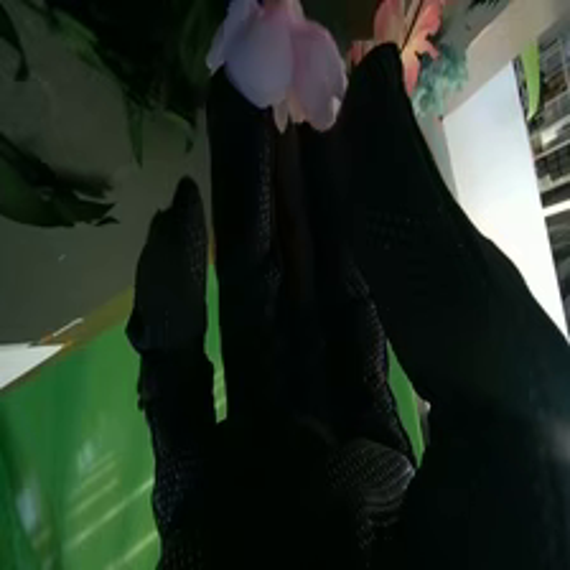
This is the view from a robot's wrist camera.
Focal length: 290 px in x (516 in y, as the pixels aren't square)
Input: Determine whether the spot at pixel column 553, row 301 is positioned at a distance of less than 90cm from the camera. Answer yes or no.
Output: No.
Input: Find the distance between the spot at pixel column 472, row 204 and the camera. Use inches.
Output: Around 89.4in.
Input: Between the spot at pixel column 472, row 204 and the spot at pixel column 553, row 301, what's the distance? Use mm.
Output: Around 643mm.
